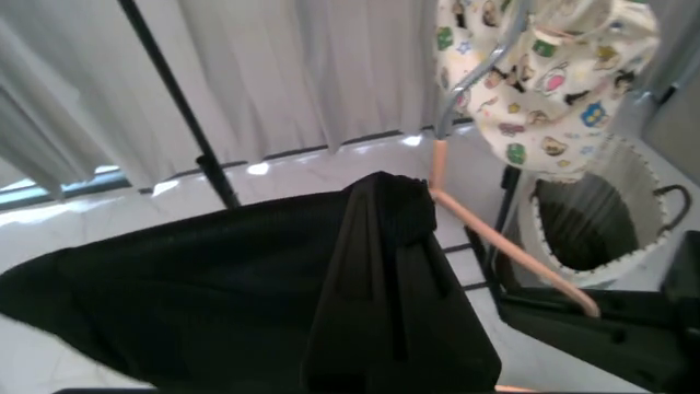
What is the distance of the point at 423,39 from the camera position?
1.516 m

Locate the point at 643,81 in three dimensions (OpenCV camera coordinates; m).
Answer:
(1.548, -0.622, 1.843)

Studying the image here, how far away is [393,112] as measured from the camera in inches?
70.42

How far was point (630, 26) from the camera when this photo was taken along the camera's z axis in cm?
53.8

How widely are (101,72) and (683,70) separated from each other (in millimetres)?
2615

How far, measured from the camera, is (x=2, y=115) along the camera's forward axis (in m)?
1.423

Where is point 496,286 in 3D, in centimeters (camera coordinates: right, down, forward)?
(53.0, 31.1, 127.5)

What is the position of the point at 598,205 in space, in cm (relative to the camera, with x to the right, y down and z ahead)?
(86.2, 1.9, 121.4)

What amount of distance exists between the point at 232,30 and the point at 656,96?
2.144 m

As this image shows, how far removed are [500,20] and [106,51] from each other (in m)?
1.412

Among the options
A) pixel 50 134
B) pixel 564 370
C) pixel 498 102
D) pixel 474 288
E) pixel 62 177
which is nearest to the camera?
pixel 498 102

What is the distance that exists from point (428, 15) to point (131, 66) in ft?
3.962

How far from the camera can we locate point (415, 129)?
5.926ft

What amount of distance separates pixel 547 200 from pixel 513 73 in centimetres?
77.8

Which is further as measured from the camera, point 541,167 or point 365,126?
point 365,126

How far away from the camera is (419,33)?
4.937ft

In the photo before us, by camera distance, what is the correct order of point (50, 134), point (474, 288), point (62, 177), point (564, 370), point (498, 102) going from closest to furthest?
point (498, 102)
point (564, 370)
point (474, 288)
point (50, 134)
point (62, 177)

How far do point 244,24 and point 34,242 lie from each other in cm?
143.4

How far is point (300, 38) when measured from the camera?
1419 mm

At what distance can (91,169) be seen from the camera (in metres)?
1.725

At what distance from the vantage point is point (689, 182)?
1.520m

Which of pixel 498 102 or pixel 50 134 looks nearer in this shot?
pixel 498 102

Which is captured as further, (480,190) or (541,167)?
(480,190)
